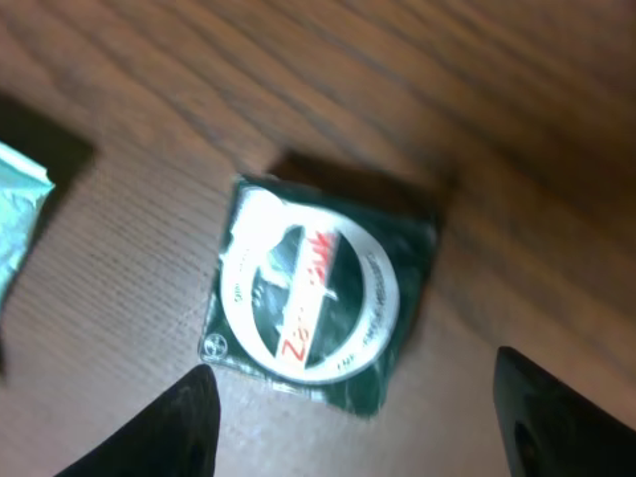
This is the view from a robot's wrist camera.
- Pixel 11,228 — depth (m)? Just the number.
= 0.161
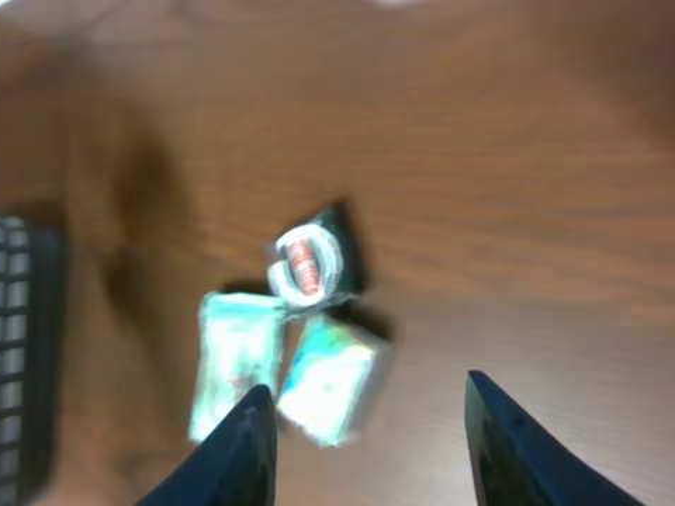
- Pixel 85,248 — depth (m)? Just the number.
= 0.528
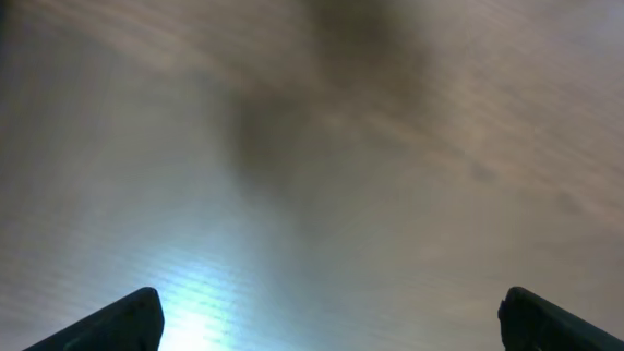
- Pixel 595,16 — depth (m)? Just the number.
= 0.290
